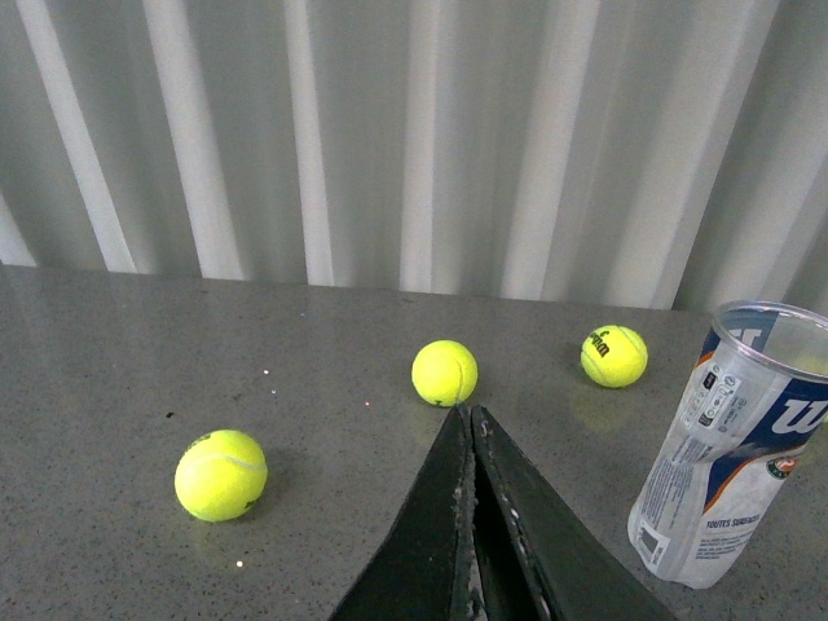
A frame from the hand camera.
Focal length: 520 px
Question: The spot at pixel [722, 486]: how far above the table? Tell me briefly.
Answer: Relative to the table, the height of the spot at pixel [722, 486] is 10.3 cm.

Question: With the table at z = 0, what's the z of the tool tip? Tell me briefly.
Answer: To bring its tips level with the table, the hand must descend 28.0 cm.

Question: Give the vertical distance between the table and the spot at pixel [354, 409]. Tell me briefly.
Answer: Relative to the table, the height of the spot at pixel [354, 409] is 0.0 cm.

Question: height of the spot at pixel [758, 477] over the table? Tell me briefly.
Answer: Measured up from the table, the spot at pixel [758, 477] is at 11.4 cm.

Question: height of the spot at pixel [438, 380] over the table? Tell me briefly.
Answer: Relative to the table, the height of the spot at pixel [438, 380] is 4.2 cm.

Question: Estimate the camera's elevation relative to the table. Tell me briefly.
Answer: The lens's height over the table is 34.9 cm.

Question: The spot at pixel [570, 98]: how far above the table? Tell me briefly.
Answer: The spot at pixel [570, 98] is 27.6 cm above the table.

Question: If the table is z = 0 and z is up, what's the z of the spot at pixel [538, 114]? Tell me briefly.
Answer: Measured up from the table, the spot at pixel [538, 114] is at 25.4 cm.

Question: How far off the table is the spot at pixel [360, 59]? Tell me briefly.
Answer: Relative to the table, the height of the spot at pixel [360, 59] is 30.1 cm.

